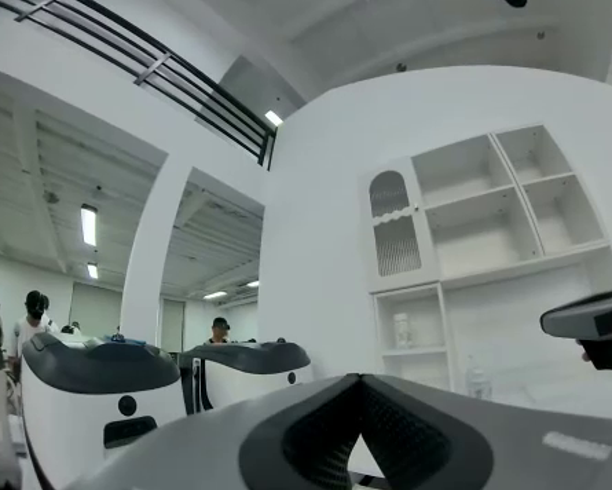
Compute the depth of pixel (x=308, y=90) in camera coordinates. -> The distance between the camera and pixel (x=308, y=90) comes out to 3.443 meters.
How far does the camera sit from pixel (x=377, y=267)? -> Pixel (x=377, y=267) sits 0.812 meters from the camera.
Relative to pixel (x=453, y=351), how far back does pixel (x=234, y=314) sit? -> In this image, pixel (x=234, y=314) is behind pixel (x=453, y=351) by roughly 5.116 meters.
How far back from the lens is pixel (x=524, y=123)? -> Pixel (x=524, y=123) is at a depth of 0.709 meters.
